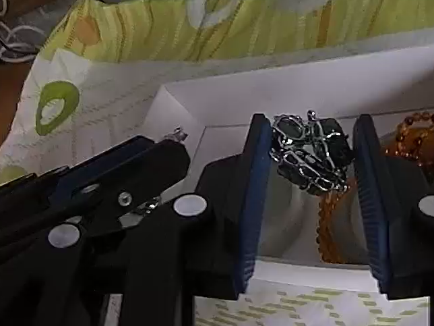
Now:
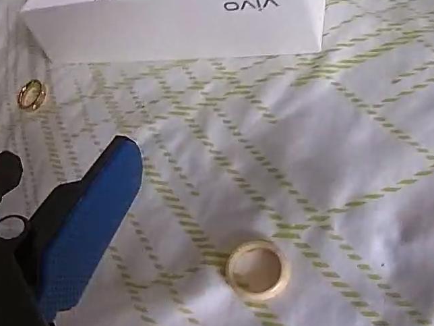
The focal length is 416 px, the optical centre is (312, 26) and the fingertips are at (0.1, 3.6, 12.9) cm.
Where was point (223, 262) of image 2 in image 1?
out of view
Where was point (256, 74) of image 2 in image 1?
[421, 325]
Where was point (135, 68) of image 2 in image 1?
[262, 293]
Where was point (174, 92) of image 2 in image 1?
out of view
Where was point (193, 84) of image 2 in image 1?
out of view
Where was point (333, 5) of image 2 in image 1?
out of view
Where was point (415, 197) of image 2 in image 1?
out of view
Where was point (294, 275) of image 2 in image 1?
out of view
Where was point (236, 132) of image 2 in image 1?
out of view
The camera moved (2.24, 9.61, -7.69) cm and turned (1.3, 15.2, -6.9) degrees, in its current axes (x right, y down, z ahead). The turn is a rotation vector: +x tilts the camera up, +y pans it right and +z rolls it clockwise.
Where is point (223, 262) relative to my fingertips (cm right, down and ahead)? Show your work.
Same point in image 1: out of view, so can't triangulate
Estimated depth ≈ 13.1 cm
Right of the camera ≈ -3.2 cm
Down from the camera ≈ 8.6 cm
Offset = (right, down, depth) - fingertips = (-3.2, 8.6, 13.1) - (0.1, 3.6, 12.9) = (-3.3, 5.0, 0.2) cm
If I closed now, would that point be between the fingertips? no
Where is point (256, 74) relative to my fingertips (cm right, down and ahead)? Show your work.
Same point in image 1: (421, 325)
Lens distortion: too large to triangulate
Estimated depth ≈ 20.3 cm
Right of the camera = (x - centre x) * depth / focal length = (256 - 312) * 20.3 / 416 = -2.7 cm
Down from the camera = (y - centre y) * depth / focal length = (74 - 26) * 20.3 / 416 = 2.3 cm
Offset = (right, down, depth) - fingertips = (-2.7, 2.3, 20.3) - (0.1, 3.6, 12.9) = (-2.8, -1.3, 7.4) cm
If I closed now, would that point be between the fingertips? no
